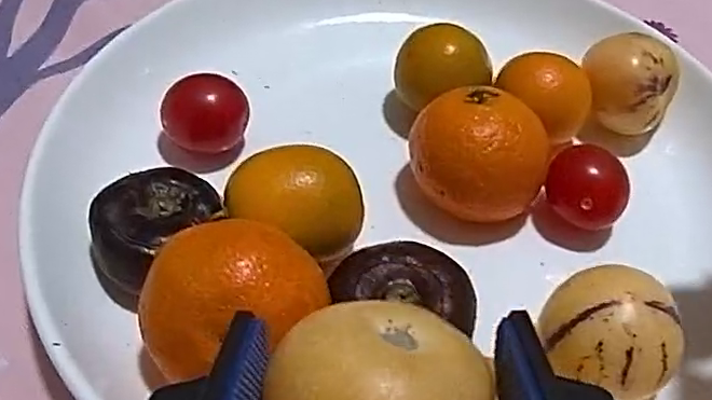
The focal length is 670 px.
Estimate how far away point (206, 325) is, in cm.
14.3
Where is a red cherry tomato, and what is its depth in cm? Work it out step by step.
Position in the image: (205, 111)
Edges: (160, 113), (248, 113)
Size in pixels = 248 − 160 = 88 px
Real size ≈ 3.1 cm
Distance from the camera = focal length × real size ÷ size in pixels = 670 × 3.1 ÷ 88 = 23.6 cm
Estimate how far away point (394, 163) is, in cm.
24.1
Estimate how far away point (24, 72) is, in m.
0.269
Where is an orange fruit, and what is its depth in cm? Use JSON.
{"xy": [217, 272], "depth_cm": 14.7}
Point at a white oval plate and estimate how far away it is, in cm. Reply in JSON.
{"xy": [307, 32], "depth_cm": 28.2}
